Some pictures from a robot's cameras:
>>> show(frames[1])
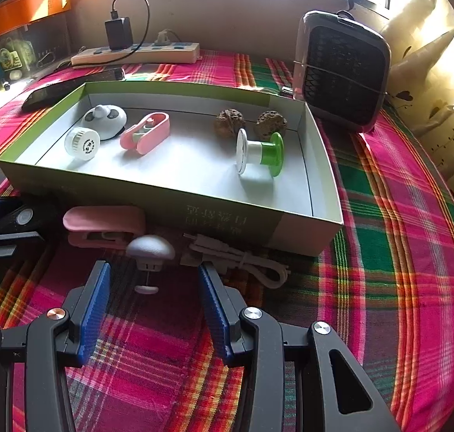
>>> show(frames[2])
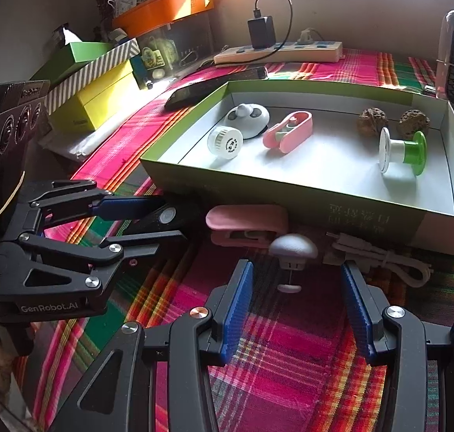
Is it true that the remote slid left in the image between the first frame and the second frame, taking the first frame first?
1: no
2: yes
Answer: 1
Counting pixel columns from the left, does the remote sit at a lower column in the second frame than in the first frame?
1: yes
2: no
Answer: 2
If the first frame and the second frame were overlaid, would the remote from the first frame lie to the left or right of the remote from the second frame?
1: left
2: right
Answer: 1
